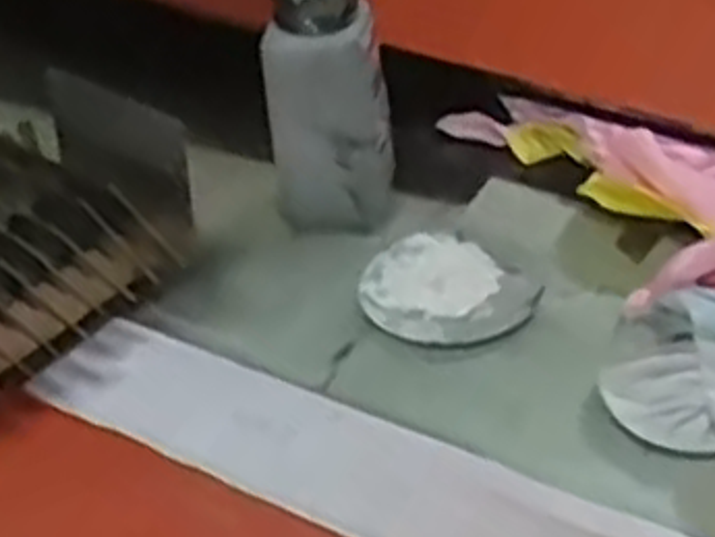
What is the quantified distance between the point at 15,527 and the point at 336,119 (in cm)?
23.6

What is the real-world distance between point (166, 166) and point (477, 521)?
0.704 feet

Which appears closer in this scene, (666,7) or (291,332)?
(291,332)

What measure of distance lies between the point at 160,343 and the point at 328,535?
0.15m

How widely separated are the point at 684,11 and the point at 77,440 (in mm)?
554

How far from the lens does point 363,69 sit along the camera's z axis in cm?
60.1

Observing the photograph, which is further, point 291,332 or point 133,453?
point 291,332

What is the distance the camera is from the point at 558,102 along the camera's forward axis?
703mm

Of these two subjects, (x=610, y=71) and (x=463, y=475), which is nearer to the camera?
(x=463, y=475)

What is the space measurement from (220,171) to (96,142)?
0.435ft

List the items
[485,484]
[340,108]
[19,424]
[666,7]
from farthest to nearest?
[666,7], [340,108], [19,424], [485,484]

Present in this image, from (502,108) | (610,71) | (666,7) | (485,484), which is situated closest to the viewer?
(485,484)

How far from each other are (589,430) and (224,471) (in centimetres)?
15.0

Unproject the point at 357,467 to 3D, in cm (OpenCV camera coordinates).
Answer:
(0.0, 8.0, 51.7)

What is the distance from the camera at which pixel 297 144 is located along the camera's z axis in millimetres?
633

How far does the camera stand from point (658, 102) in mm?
1000

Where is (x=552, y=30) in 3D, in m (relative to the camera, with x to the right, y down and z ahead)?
(0.149, -0.182, 0.976)

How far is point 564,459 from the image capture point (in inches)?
20.80

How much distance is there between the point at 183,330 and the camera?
60.3cm

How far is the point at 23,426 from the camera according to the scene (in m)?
0.55

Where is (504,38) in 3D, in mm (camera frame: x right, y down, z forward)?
(115, -180, 1002)

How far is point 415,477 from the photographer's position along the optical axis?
0.51 meters

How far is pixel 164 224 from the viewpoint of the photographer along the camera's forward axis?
600mm
